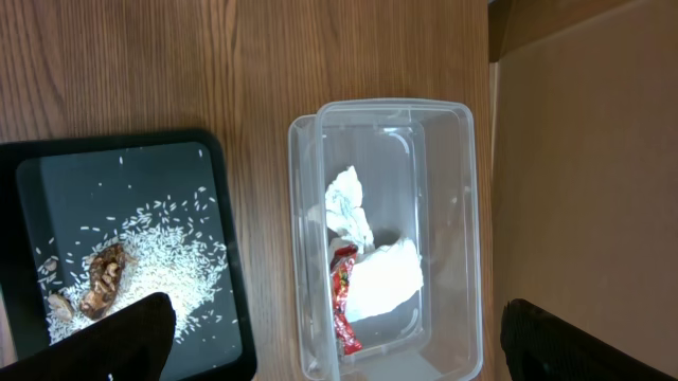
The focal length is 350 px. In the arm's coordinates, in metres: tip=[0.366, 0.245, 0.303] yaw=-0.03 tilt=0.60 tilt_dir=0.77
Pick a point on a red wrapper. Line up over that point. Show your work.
Red wrapper: pixel (344, 254)
Going straight down, the gripper lands at: (217, 212)
Gap right in the picture ≈ 0.127 m
Gap up in the picture ≈ -0.045 m
Picture right, in the arm's axes = (cos(yaw), sin(yaw)) = (cos(-0.03), sin(-0.03)) = (1.000, -0.030)
Picture up, in the arm's axes = (-sin(yaw), cos(yaw)) = (0.030, 1.000)
Move = gap right × picture right + gap up × picture up = 0.127 × (1.000, -0.030) + (-0.045) × (0.030, 1.000) = (0.126, -0.049) m
New position = tip + move = (0.366, 0.245) + (0.126, -0.049) = (0.492, 0.196) m
Length of the move = √(0.126² + (-0.049)²) = 0.135 m
Lined up before moving (within 0.02 m)? 0.135 ≥ 0.02, so no
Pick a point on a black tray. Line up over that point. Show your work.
Black tray: pixel (55, 178)
Going straight down, the gripper lands at: (217, 212)
Gap right in the picture ≈ -0.142 m
Gap up in the picture ≈ 0.037 m
Picture right, in the arm's axes = (cos(yaw), sin(yaw)) = (cos(-0.03), sin(-0.03)) = (1.000, -0.030)
Picture up, in the arm's axes = (-sin(yaw), cos(yaw)) = (0.030, 1.000)
Move = gap right × picture right + gap up × picture up = -0.142 × (1.000, -0.030) + 0.037 × (0.030, 1.000) = (-0.141, 0.041) m
New position = tip + move = (0.366, 0.245) + (-0.141, 0.041) = (0.225, 0.286) m
Length of the move = √((-0.141)² + 0.041²) = 0.147 m
Lined up before moving (within 0.02 m)? 0.147 ≥ 0.02, so no
